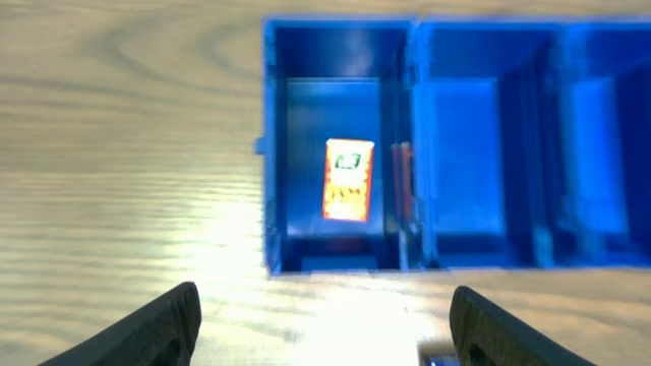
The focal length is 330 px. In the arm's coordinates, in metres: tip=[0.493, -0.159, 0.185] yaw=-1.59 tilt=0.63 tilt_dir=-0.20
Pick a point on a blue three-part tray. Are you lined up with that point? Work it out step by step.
Blue three-part tray: at (498, 105)
Where the gripper would land if lowered vertically: (304, 260)
Gap right in the picture: about 0.173 m
Gap up in the picture: about 0.139 m
Picture right, in the arm's axes = (cos(yaw), sin(yaw)) = (cos(-1.59), sin(-1.59)) = (-0.019, -1.000)
Picture up, in the arm's axes = (-sin(yaw), cos(yaw)) = (1.000, -0.019)
Move = gap right * picture right + gap up * picture up = 0.173 * (-0.019, -1.000) + 0.139 * (1.000, -0.019) = (0.136, -0.176) m
New position = tip + move = (0.493, -0.159) + (0.136, -0.176) = (0.629, -0.335) m
Distance to move = sqrt(0.136^2 + (-0.176)^2) = 0.222 m
Lined up (within 0.02 m)? 0.222 >= 0.02, so no
